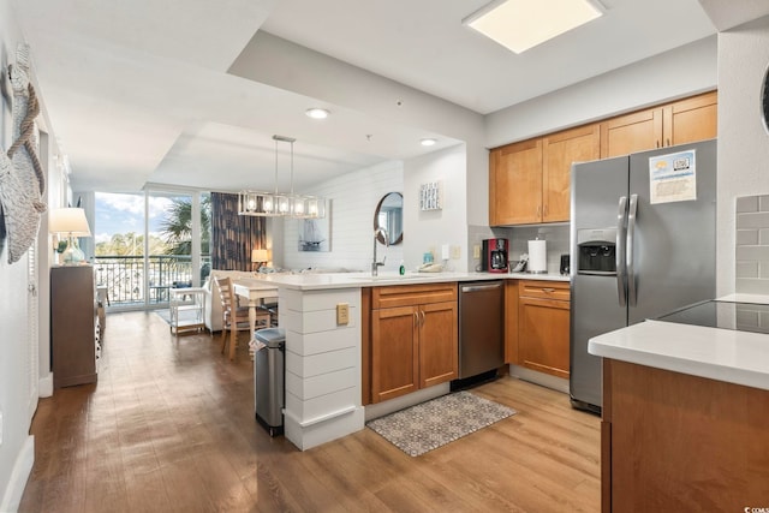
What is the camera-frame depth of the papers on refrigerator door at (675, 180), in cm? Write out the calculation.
Opposite edges: (673, 152), (673, 202)
Real size parallel to the image plane ≈ 31.2 cm
Size in pixels = 202 - 152 = 50 px
Focal length ≈ 380 px
Distance = focal length × real size / size in pixels = 380 × 31.2 / 50 = 237.1 cm
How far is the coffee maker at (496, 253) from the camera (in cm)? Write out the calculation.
Opposite edges: (494, 237), (494, 272)
Real size parallel to the image plane ≈ 35.1 cm
Size in pixels = 272 - 237 = 35 px
Distance = focal length × real size / size in pixels = 380 × 35.1 / 35 = 381.1 cm
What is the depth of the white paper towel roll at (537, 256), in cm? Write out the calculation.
Opposite edges: (536, 239), (537, 273)
Real size parallel to the image plane ≈ 32.1 cm
Size in pixels = √((537 - 536)² + (273 - 239)²) = 34 px
Distance = focal length × real size / size in pixels = 380 × 32.1 / 34 = 358.8 cm
